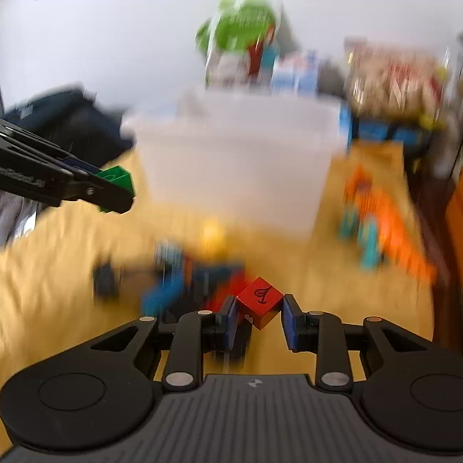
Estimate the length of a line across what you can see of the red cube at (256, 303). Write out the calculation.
Physical span ≈ 2.0 cm
Endpoints: (247, 315), (272, 286)
Apparent span = √((272 − 247)² + (315 − 286)²) = 38 px
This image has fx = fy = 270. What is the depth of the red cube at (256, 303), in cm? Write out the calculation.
Depth = focal length × physical span / apparent span = 270 × 2.0 / 38 = 14.2 cm
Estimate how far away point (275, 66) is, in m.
0.480
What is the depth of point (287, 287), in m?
0.262
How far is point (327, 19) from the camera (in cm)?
47.7
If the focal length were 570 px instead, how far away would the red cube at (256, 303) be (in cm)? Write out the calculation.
Depth = focal length × physical span / apparent span = 570 × 2.0 / 38 = 30.0 cm
